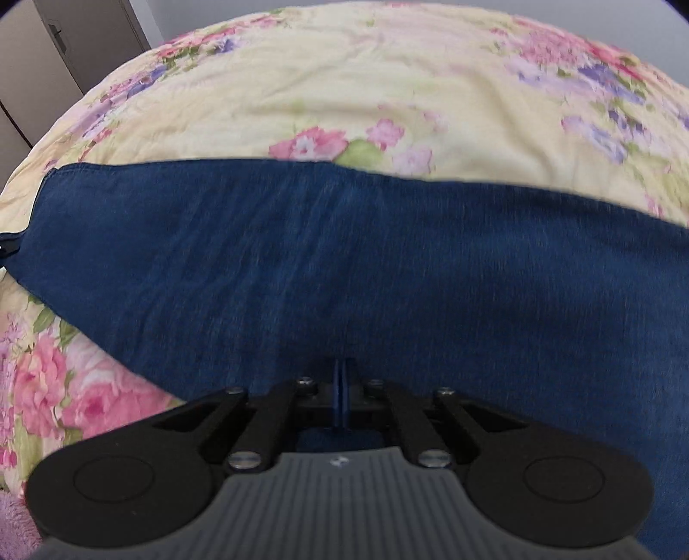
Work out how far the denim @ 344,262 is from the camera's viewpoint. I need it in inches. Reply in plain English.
Measured from the camera, the denim @ 344,262 is 7.3 inches away.
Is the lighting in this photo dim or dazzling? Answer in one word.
Dim
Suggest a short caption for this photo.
Gripper over dark blue fabric on floral bedding
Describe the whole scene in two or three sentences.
A dark blue piece of fabric that looks like denim lies spread out on a cream bedspread printed with pink and purple flowers. A black and grey gripper reaches in from the bottom edge. A pale wall and a greyish door or cabinet with a handle are visible in the background.
